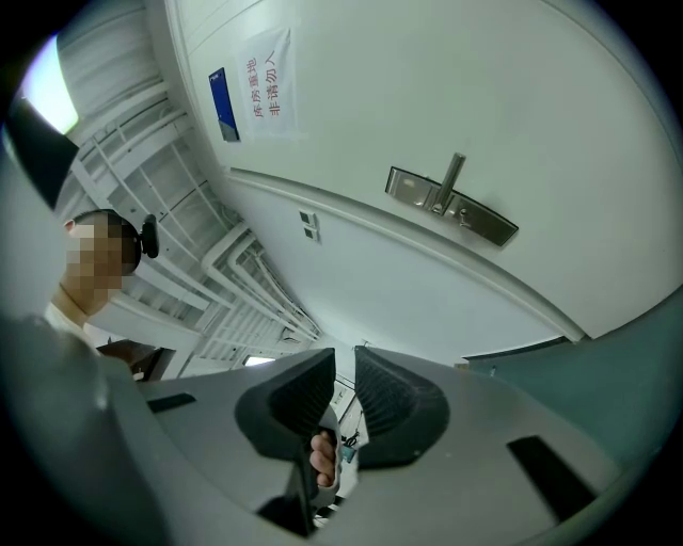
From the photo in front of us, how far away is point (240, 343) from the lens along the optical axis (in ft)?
7.58

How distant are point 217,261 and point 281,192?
1122 mm

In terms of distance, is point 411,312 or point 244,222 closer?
point 411,312

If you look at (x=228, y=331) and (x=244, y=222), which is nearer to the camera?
(x=244, y=222)

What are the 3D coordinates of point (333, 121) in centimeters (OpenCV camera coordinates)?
(-2.3, -36.9, 31.8)

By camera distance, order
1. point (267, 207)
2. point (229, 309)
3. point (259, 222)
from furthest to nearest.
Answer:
point (229, 309), point (259, 222), point (267, 207)

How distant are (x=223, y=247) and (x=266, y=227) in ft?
1.56

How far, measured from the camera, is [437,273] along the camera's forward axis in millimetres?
629

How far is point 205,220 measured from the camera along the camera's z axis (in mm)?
1247

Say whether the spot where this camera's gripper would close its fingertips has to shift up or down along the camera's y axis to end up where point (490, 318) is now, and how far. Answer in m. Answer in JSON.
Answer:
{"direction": "down", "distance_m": 0.196}

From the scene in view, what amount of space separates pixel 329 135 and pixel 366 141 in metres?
0.11

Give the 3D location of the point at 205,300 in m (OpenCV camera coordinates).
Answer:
(-1.507, 0.344, 1.443)

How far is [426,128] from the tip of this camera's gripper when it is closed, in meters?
0.41

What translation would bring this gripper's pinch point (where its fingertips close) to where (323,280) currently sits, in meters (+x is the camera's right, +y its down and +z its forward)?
(-0.162, 0.055, 1.327)

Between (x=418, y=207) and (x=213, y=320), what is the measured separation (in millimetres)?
2416

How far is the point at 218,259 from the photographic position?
1310 mm

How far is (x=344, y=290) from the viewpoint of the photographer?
135.8 cm

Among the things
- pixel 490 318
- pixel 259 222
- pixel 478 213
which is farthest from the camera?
pixel 259 222

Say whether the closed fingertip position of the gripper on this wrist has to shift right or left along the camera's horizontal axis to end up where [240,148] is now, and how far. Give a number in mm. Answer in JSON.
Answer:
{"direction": "left", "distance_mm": 437}

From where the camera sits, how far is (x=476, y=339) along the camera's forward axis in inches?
33.08

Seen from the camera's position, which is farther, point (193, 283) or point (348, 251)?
point (193, 283)

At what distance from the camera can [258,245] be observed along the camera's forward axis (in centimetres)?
163.2

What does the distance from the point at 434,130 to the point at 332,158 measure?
0.28m

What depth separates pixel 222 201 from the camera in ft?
4.13

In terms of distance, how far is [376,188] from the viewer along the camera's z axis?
16.60 inches

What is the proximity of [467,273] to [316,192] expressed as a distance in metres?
0.66

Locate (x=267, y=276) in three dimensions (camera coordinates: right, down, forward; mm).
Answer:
(-982, 102, 1989)
